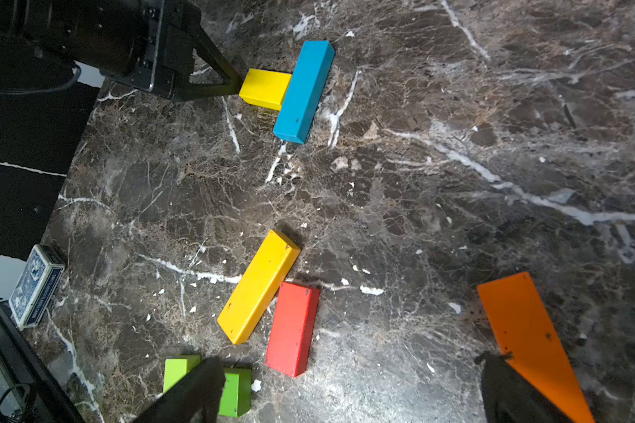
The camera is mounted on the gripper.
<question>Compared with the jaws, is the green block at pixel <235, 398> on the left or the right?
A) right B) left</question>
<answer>B)</answer>
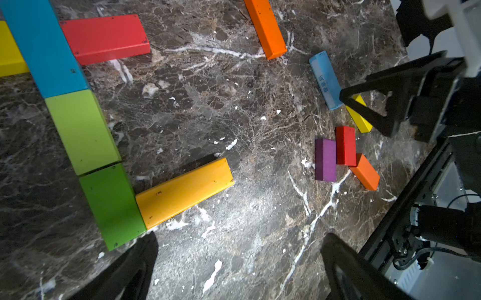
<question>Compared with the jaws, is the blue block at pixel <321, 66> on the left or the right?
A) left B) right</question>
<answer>B)</answer>
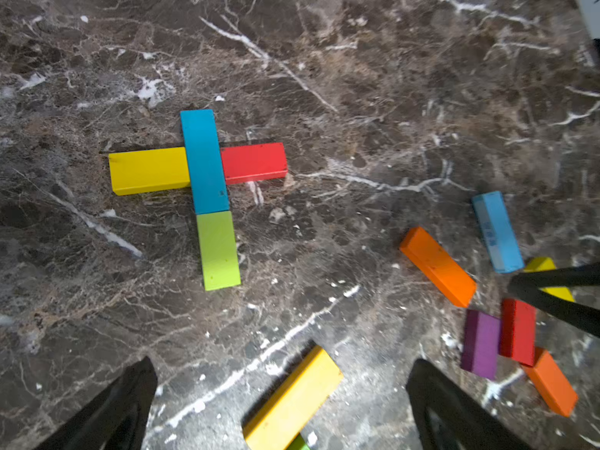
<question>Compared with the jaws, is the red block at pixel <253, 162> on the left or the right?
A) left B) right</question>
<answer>A)</answer>
